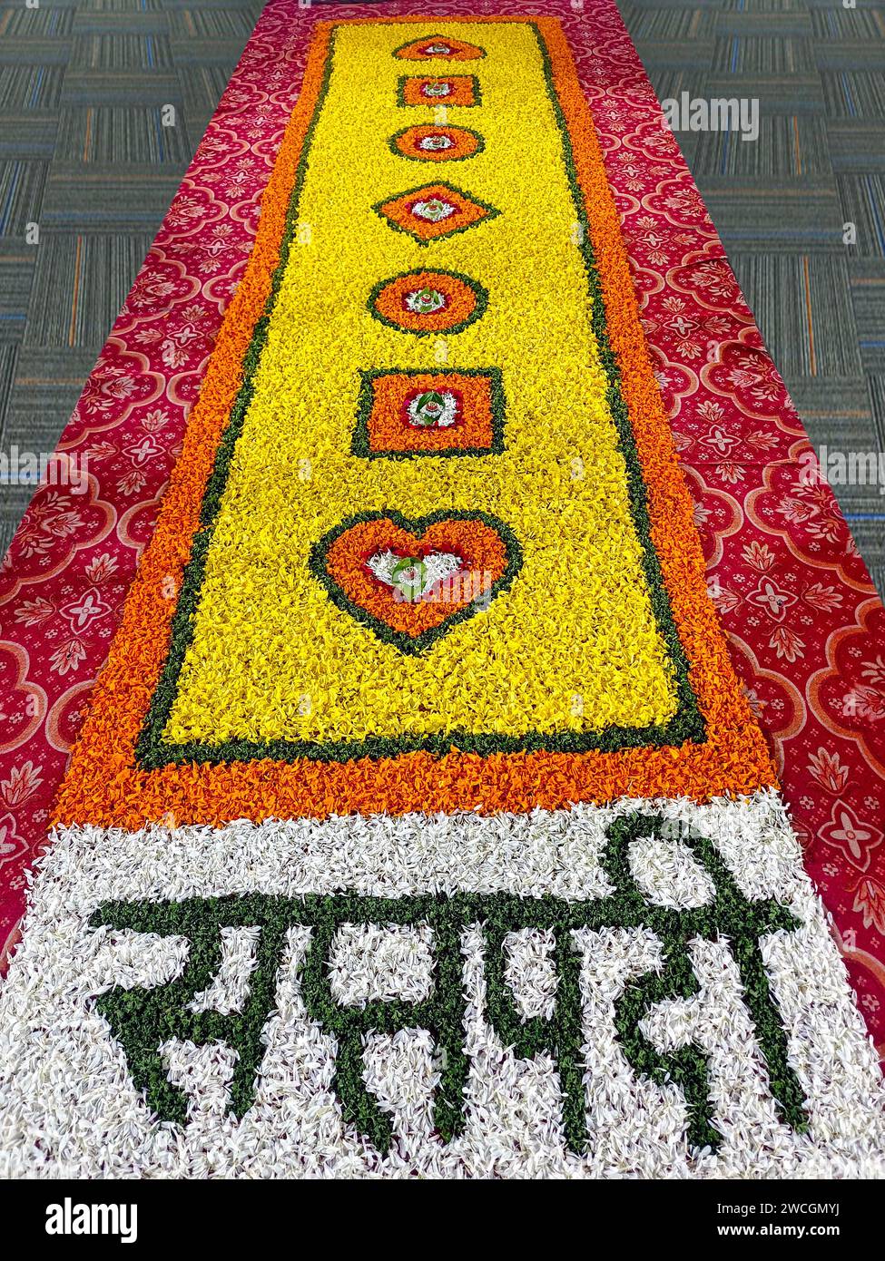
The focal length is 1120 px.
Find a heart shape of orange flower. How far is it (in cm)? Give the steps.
Location: (416, 571)
Edge pixels: (317, 579), (522, 562)
Span in the image = sqrt((522 - 317)**2 + (579 - 562)**2) = 206 px
Real span ~ 44.8 cm
Distance from the camera = focal length * real span / span in the image = 1120 * 44.8 / 206 = 243.6 cm
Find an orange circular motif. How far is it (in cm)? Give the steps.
Location: (428, 301)
Edge pixels: (368, 304), (487, 300)
Span in the image = sqrt((487 - 368)**2 + (304 - 300)**2) = 119 px
Real span ~ 32.5 cm
Distance from the camera = focal length * real span / span in the image = 1120 * 32.5 / 119 = 305.9 cm
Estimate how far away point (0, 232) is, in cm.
335.3
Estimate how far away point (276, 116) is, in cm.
382.5
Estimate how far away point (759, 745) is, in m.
2.20
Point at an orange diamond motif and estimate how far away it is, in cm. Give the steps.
Location: (435, 212)
Edge pixels: (377, 212), (499, 210)
Span in the image = sqrt((499 - 377)**2 + (212 - 210)**2) = 122 px
Real span ~ 36.3 cm
Distance from the camera = focal length * real span / span in the image = 1120 * 36.3 / 122 = 333.2 cm
